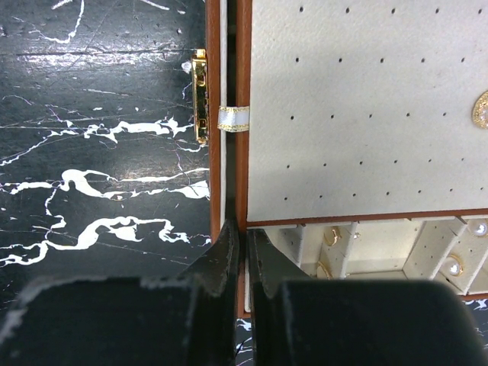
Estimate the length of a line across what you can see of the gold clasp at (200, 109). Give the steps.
Physical size ≈ 3.9 cm
Opposite edges: (198, 49), (202, 144)
Size in pixels = √((202 - 198)² + (144 - 49)²) = 95 px
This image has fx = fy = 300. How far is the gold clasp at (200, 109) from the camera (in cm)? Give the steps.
Distance = focal length × physical size / size in pixels = 300 × 3.9 / 95 = 12.3 cm
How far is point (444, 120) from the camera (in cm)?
11.3
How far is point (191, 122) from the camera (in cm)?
18.2
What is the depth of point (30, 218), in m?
0.20
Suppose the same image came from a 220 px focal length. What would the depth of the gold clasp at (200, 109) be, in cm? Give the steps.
Distance = focal length × physical size / size in pixels = 220 × 3.9 / 95 = 9.0 cm
